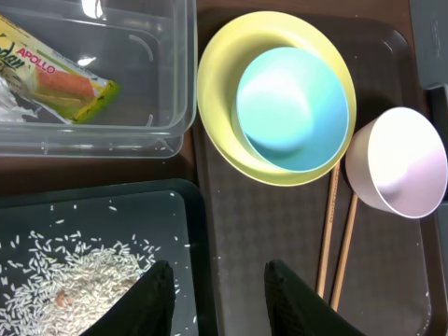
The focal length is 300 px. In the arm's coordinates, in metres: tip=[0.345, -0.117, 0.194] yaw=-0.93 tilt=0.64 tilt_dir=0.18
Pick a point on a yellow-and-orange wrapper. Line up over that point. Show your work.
Yellow-and-orange wrapper: pixel (44, 76)
Spot straight below the gripper: (146, 226)
Gap right in the picture ~ -0.092 m
Gap up in the picture ~ 0.127 m
Picture right, in the arm's axes = (cos(yaw), sin(yaw)) = (cos(-0.93), sin(-0.93)) = (0.598, -0.802)
Picture up, in the arm's axes = (-sin(yaw), cos(yaw)) = (0.802, 0.598)
Move = gap right * picture right + gap up * picture up = -0.092 * (0.598, -0.802) + 0.127 * (0.802, 0.598) = (0.047, 0.150) m
Goal = tip + move = (0.345, -0.117) + (0.047, 0.150) = (0.392, 0.033) m
Length of the move = sqrt(0.047**2 + 0.150**2) = 0.157 m
Already lined up (within 0.02 m)? 0.157 >= 0.02, so no
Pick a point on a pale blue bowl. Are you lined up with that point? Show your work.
Pale blue bowl: pixel (291, 97)
Spot straight below the gripper: (146, 226)
Gap right in the picture ~ 0.150 m
Gap up in the picture ~ 0.140 m
Picture right, in the arm's axes = (cos(yaw), sin(yaw)) = (cos(-0.93), sin(-0.93)) = (0.598, -0.802)
Picture up, in the arm's axes = (-sin(yaw), cos(yaw)) = (0.802, 0.598)
Move = gap right * picture right + gap up * picture up = 0.150 * (0.598, -0.802) + 0.140 * (0.802, 0.598) = (0.202, -0.037) m
Goal = tip + move = (0.345, -0.117) + (0.202, -0.037) = (0.547, -0.154) m
Length of the move = sqrt(0.202**2 + (-0.037)**2) = 0.205 m
Lined up (within 0.02 m)? 0.205 >= 0.02, so no
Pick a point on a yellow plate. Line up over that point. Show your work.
Yellow plate: pixel (262, 31)
Spot straight below the gripper: (146, 226)
Gap right in the picture ~ 0.111 m
Gap up in the picture ~ 0.206 m
Picture right, in the arm's axes = (cos(yaw), sin(yaw)) = (cos(-0.93), sin(-0.93)) = (0.598, -0.802)
Picture up, in the arm's axes = (-sin(yaw), cos(yaw)) = (0.802, 0.598)
Move = gap right * picture right + gap up * picture up = 0.111 * (0.598, -0.802) + 0.206 * (0.802, 0.598) = (0.232, 0.034) m
Goal = tip + move = (0.345, -0.117) + (0.232, 0.034) = (0.577, -0.083) m
Length of the move = sqrt(0.232**2 + 0.034**2) = 0.234 m
Already lined up (within 0.02 m)? 0.234 >= 0.02, so no
